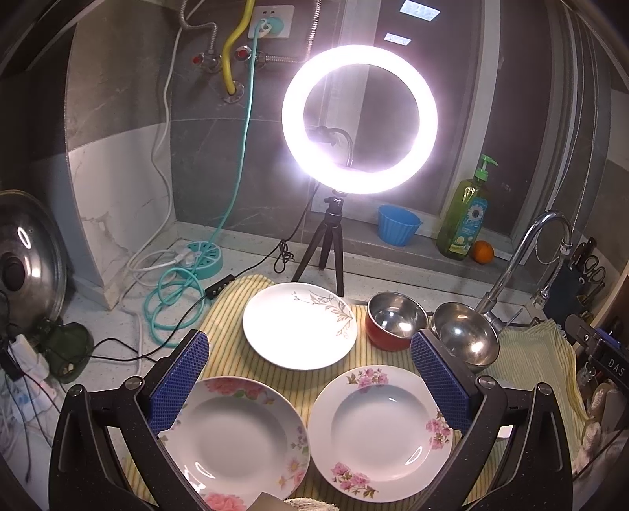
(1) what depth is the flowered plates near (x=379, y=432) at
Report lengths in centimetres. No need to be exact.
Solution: approximately 25 centimetres
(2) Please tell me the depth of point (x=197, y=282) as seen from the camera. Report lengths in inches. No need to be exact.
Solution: approximately 17 inches
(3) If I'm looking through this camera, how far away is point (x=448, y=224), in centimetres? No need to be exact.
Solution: approximately 55 centimetres
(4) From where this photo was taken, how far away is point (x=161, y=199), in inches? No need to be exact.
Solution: approximately 20 inches
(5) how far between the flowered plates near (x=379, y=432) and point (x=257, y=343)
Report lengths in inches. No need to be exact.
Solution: approximately 8 inches
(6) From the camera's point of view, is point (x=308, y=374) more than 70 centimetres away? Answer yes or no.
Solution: no
